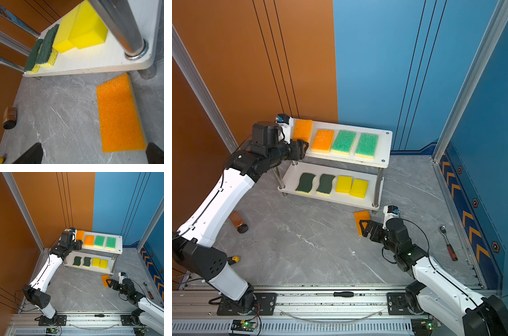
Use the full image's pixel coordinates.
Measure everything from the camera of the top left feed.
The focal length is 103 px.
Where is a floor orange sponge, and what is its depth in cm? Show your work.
Location: (119, 117)
Edges: (98, 115), (138, 111)
Apparent size = sqrt((138 - 98)^2 + (115 - 111)^2) = 40 px
Physical size: about 6.9 cm
Depth = focal length * physical size / apparent size = 103 * 6.9 / 40 = 17.8 cm
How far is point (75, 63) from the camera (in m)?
0.212
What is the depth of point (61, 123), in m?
0.282
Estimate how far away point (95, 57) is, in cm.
17.9
